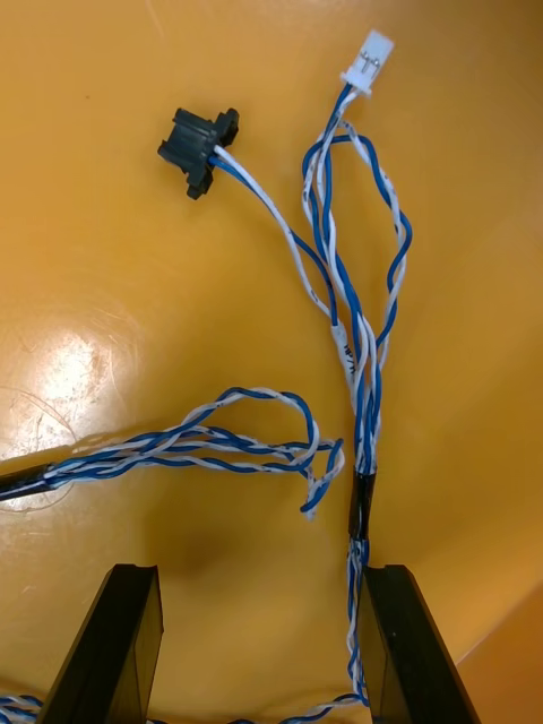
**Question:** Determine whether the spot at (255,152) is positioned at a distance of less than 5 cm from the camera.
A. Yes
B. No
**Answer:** B.

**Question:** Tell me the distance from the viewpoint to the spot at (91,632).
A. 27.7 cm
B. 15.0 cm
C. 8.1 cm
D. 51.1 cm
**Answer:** C.

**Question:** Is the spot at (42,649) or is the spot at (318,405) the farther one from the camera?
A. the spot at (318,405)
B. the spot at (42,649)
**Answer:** B.

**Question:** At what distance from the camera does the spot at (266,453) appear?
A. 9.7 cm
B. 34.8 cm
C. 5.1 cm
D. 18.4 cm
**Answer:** A.

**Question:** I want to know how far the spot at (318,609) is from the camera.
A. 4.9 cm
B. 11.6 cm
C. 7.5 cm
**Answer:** B.

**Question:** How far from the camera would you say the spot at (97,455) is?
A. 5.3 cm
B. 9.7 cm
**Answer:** B.

